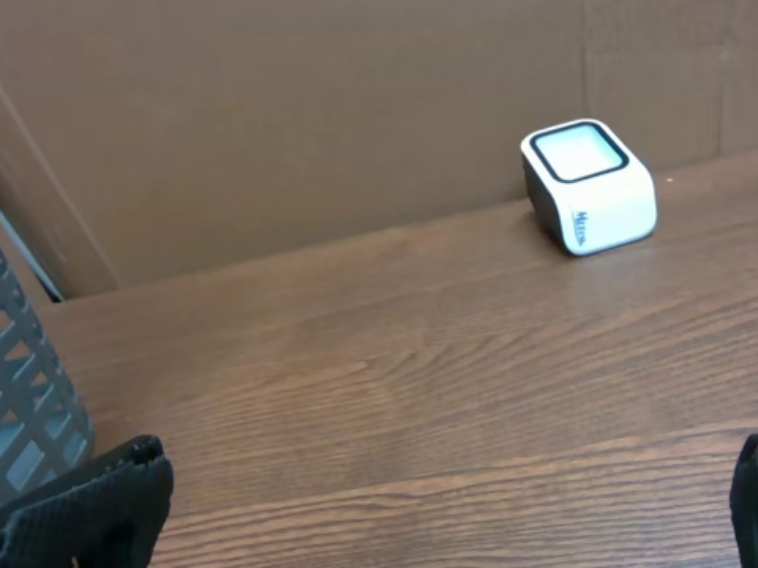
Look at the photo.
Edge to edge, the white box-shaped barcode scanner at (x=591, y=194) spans 0.103 m.
